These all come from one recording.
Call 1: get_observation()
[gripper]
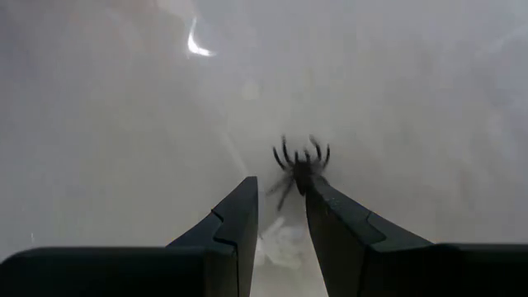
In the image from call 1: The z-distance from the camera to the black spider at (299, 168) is 4.7 inches.
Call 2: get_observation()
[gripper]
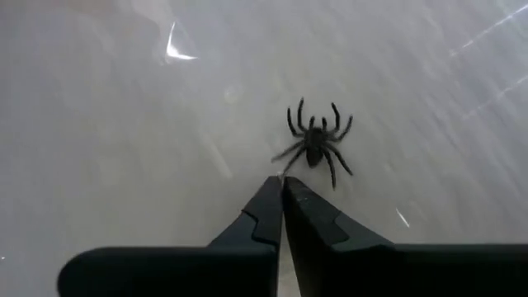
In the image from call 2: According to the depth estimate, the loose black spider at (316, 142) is 4.2 inches from the camera.
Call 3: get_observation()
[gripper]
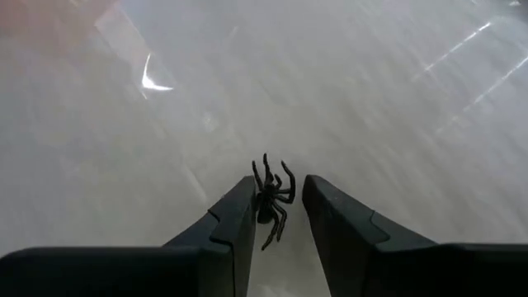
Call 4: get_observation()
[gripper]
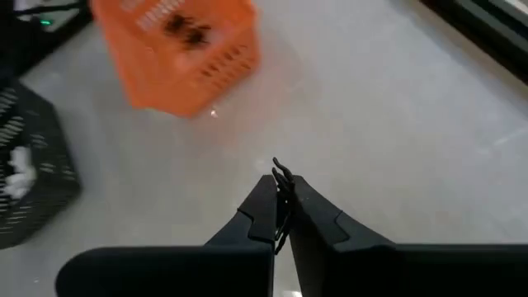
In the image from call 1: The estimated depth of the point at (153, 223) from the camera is 5.7 inches.
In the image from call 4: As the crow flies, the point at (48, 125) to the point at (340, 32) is 12.0 inches.
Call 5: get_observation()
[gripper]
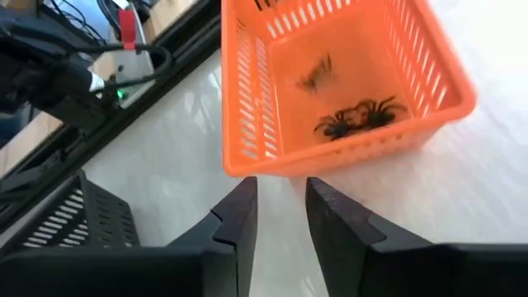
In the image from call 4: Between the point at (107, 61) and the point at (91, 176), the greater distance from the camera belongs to the point at (107, 61).
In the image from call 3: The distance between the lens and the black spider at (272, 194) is 4.2 inches.
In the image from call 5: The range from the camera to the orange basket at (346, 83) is 7.3 inches.
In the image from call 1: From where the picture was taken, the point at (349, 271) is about 2.7 inches away.
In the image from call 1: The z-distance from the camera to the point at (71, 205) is 6.5 inches.
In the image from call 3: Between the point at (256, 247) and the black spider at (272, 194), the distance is 0.9 inches.
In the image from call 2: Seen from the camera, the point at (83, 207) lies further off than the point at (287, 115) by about 1.1 inches.
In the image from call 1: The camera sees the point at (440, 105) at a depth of 4.1 inches.
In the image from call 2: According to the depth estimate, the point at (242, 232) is 2.5 inches from the camera.
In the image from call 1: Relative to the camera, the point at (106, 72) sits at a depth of 6.3 inches.
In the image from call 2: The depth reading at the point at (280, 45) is 4.5 inches.
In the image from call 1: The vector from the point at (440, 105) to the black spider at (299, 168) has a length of 2.4 inches.
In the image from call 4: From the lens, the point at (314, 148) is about 7.8 inches away.
